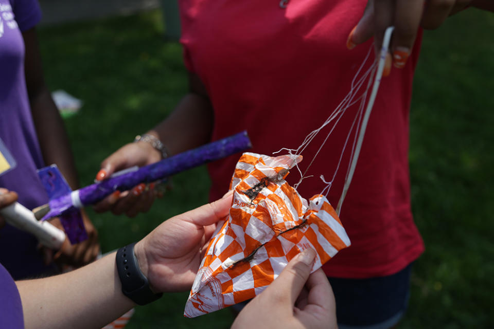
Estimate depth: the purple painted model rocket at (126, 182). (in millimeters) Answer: ~777mm
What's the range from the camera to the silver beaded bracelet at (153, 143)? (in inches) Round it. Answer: ~33in
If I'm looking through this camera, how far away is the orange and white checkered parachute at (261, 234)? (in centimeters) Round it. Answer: ~57cm
